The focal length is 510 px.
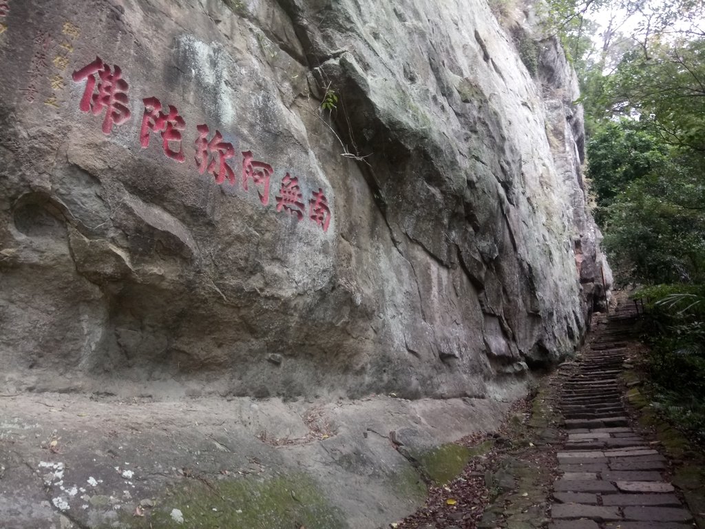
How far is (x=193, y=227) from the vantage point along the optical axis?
14.4 ft

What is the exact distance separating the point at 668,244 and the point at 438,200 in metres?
11.3

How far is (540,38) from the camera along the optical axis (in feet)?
70.0

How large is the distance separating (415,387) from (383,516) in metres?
2.50

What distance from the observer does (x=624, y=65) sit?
31.2ft

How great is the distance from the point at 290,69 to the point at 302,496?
4.77 meters

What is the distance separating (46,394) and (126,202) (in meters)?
1.50

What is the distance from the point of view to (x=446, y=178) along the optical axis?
809 centimetres

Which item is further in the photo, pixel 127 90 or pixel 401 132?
pixel 401 132

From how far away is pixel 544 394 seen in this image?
10.5m

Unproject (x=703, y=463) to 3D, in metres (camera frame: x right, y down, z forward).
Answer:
(3.84, 2.17, 5.52)

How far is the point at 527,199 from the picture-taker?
13.7 meters

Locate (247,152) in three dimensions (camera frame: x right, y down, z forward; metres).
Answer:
(-1.03, -1.10, 4.95)

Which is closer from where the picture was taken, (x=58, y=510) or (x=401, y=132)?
(x=58, y=510)

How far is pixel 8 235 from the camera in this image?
11.5 ft

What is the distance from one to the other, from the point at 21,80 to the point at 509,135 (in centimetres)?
1166

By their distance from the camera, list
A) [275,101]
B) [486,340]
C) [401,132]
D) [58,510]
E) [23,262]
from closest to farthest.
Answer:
[58,510], [23,262], [275,101], [401,132], [486,340]

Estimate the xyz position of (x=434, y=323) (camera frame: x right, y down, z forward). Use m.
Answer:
(1.24, 0.89, 7.60)

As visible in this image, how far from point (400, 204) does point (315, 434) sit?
12.2 ft

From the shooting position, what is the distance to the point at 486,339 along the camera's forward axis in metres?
9.34

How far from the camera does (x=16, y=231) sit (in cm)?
357

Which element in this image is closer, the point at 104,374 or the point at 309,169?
the point at 104,374

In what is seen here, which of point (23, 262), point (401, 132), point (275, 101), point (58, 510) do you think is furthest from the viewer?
point (401, 132)
